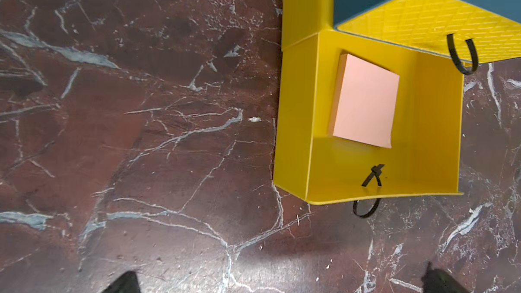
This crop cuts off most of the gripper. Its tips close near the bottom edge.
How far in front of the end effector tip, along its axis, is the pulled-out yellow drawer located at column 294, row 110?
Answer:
The approach depth from the fingertips to the pulled-out yellow drawer located at column 294, row 110 is about 5.9 inches.
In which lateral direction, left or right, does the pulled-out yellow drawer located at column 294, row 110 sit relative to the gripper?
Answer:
Compared with the jaws, the pulled-out yellow drawer located at column 294, row 110 is off to the right.
